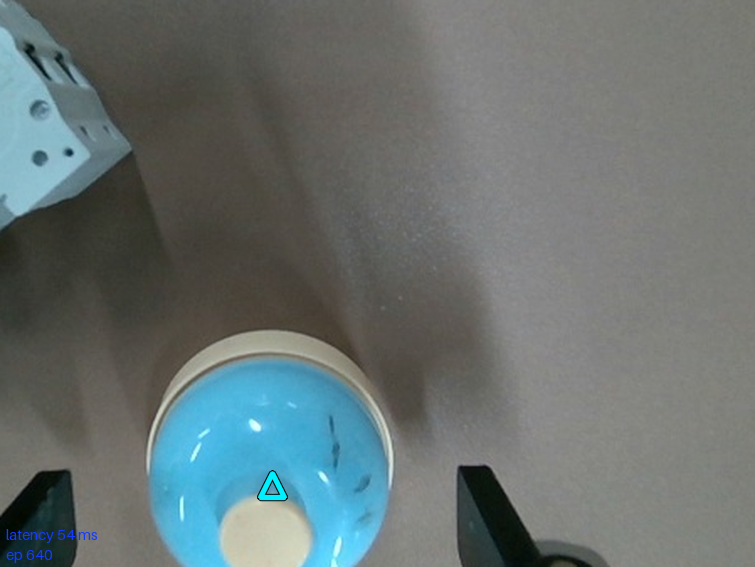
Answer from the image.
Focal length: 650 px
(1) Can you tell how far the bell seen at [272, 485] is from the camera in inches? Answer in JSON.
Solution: {"answer_in": 5.5}
